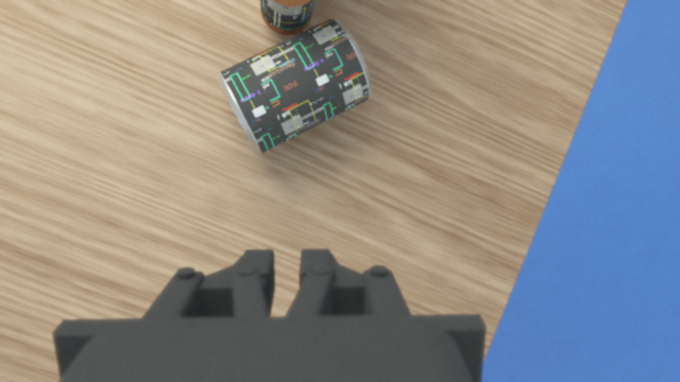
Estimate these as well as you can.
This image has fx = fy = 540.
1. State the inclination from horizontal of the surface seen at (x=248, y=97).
6 degrees
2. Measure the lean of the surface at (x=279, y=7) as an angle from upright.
0 degrees
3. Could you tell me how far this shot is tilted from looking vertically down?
8 degrees
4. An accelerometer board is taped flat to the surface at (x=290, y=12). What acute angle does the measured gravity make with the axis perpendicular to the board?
90 degrees
